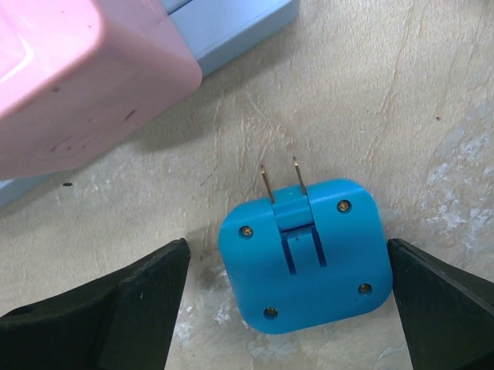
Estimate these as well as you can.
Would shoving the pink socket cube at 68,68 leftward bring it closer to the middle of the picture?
no
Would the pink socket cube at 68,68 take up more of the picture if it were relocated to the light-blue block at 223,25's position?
no
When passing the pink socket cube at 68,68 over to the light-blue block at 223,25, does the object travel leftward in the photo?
no
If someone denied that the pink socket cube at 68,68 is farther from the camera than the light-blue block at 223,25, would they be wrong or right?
right
